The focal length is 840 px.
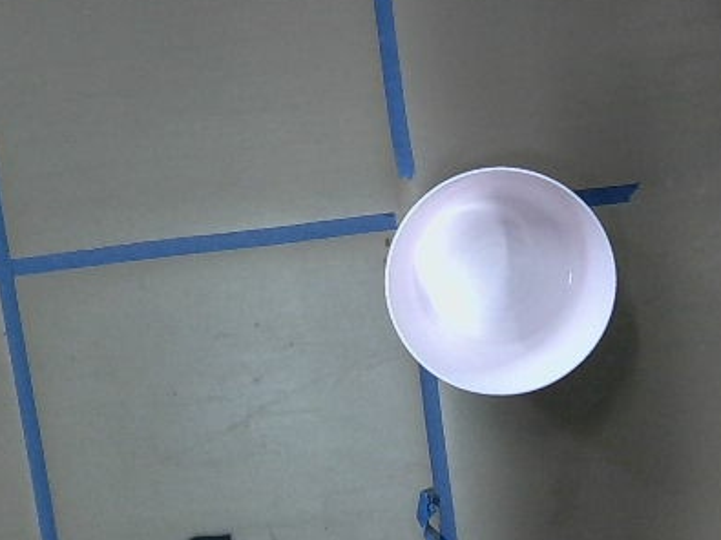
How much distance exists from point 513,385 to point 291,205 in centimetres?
16.1

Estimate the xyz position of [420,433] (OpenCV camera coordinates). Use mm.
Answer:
(35, 95, 495)

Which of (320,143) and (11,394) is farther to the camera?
(11,394)

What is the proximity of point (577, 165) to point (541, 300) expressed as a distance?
78mm

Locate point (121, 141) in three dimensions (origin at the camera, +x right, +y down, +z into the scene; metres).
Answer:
(-0.135, -0.073, 0.491)

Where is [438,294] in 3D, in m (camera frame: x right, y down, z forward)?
(0.045, 0.014, 0.479)

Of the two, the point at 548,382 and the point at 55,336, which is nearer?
the point at 548,382

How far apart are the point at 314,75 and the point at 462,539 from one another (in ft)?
0.926

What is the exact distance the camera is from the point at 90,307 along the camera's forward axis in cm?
50.7

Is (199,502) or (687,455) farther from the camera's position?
(199,502)

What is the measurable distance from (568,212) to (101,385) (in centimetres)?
28.9

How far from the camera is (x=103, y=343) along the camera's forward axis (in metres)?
0.510

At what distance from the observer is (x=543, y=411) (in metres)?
0.484

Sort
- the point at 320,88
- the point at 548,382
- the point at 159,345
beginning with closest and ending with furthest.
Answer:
the point at 548,382, the point at 320,88, the point at 159,345

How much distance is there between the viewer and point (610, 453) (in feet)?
1.583

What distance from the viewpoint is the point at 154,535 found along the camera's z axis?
524 millimetres

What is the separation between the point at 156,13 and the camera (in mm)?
478

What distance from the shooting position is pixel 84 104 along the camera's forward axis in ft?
1.609

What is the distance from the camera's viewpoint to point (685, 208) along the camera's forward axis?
0.457 meters

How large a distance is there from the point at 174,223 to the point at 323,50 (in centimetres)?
13.1

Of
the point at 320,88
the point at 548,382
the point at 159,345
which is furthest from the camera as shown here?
the point at 159,345

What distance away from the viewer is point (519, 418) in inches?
19.15
